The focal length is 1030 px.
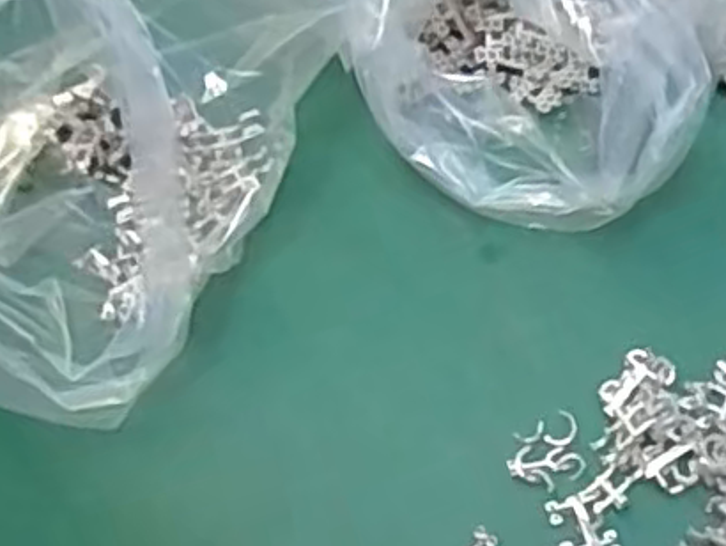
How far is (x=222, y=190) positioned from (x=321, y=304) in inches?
2.79

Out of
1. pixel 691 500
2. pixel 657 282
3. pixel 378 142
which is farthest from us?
pixel 378 142

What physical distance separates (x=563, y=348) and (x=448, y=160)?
0.096m

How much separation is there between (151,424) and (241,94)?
0.158 meters

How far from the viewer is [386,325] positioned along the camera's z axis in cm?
43.1

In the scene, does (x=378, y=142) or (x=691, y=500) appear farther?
(x=378, y=142)

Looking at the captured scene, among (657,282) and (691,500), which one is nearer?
(691,500)

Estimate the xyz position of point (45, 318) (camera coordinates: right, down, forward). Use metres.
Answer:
(-0.126, 0.019, 0.437)

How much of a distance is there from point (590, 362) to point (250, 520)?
14.4cm

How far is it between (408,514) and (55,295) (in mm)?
172

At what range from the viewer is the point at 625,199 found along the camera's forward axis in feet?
1.341

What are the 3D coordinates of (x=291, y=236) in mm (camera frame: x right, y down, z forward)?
(-30, -15, 467)

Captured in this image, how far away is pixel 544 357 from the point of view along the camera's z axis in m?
0.406

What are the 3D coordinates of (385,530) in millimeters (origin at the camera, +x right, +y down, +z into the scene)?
(8, 96, 380)

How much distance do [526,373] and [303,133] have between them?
0.527ft

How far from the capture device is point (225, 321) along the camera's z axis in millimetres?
447

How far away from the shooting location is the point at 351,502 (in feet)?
1.279

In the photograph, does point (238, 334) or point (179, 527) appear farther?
point (238, 334)

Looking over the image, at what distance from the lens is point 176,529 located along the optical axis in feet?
1.300

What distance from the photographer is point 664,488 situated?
369 millimetres

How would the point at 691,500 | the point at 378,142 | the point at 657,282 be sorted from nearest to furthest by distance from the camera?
1. the point at 691,500
2. the point at 657,282
3. the point at 378,142

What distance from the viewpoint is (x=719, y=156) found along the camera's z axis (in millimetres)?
458

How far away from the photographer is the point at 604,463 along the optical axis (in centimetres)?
37.2
